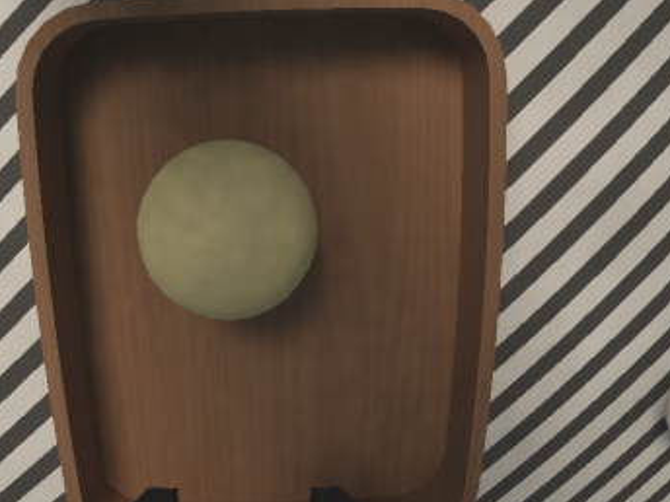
The camera is separated from the ball near column 226, row 230 by 22.4 cm.
From the lens, the tray near column 367, row 304 is about 30.7 cm away.
In this image, the depth of the spot at pixel column 246, row 302 is roughly 23.8 cm.
The range from the camera to the spot at pixel column 28, row 415 is 30.9 cm.
